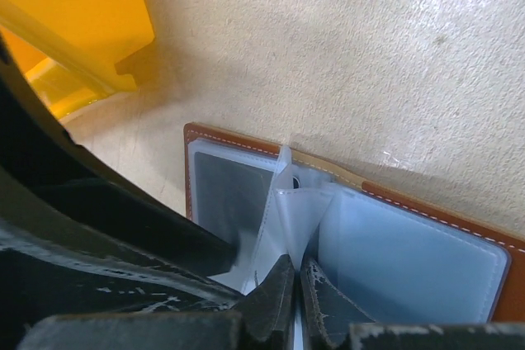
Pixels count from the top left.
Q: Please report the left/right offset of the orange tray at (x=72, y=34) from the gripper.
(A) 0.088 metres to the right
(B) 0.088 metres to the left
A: B
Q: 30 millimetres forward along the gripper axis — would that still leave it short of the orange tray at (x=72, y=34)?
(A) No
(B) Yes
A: B
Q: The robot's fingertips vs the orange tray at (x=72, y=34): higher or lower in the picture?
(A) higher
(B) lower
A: B
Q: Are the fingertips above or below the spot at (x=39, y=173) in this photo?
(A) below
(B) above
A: A
